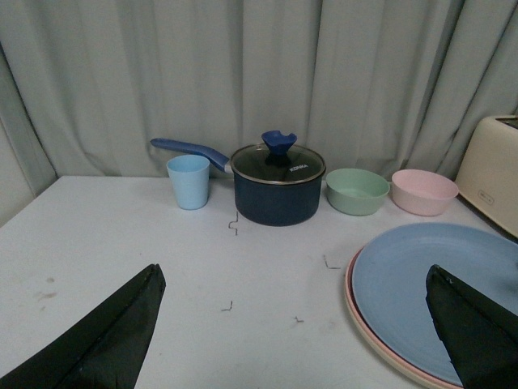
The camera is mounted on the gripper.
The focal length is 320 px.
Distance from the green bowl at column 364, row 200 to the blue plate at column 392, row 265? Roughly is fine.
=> 0.15 m
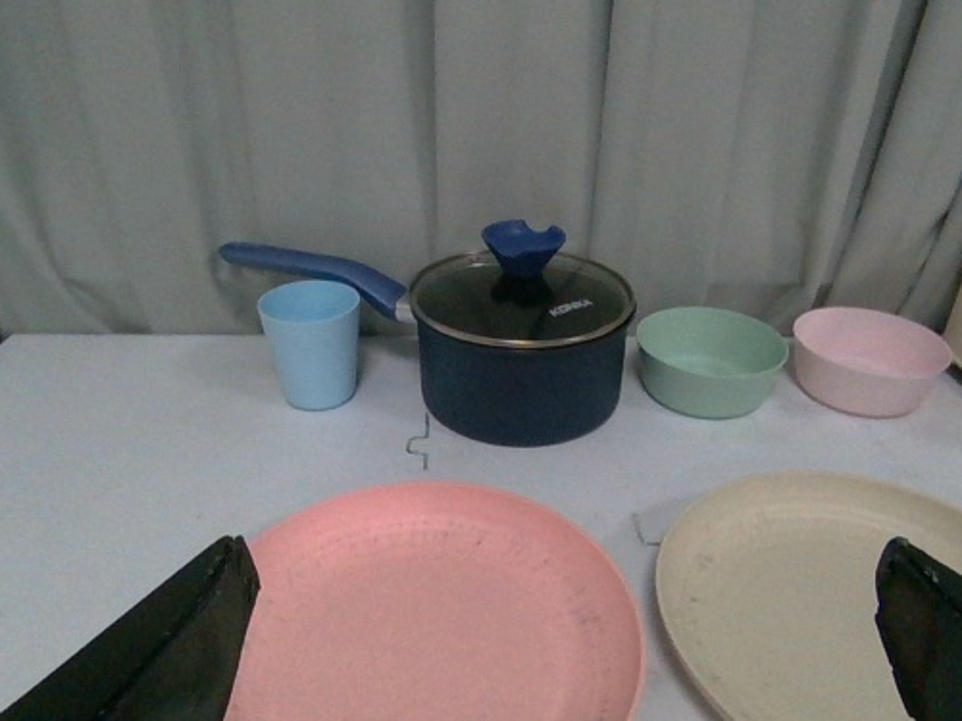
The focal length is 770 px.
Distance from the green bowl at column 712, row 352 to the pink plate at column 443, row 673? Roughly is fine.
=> 0.39 m
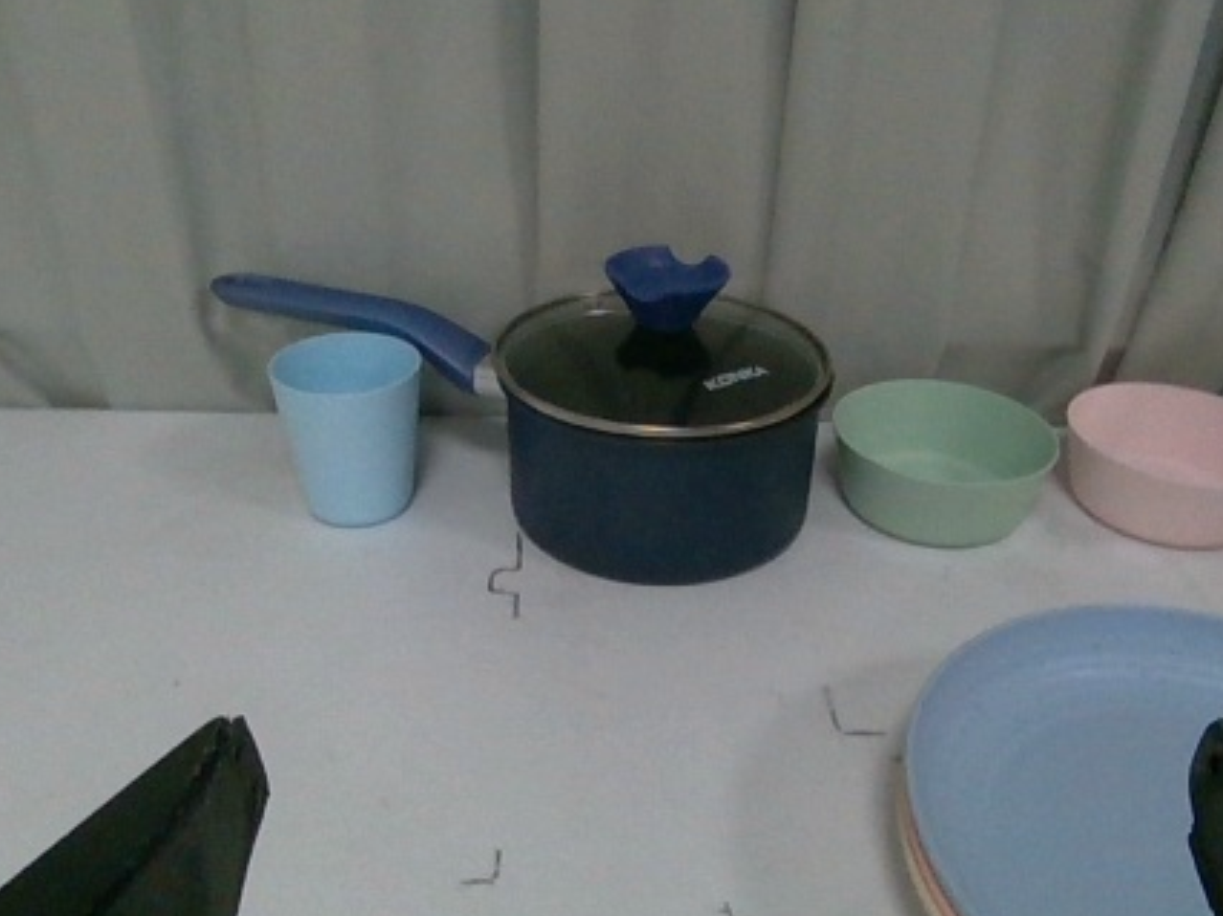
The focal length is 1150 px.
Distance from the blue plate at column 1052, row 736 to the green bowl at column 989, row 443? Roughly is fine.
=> 0.24 m
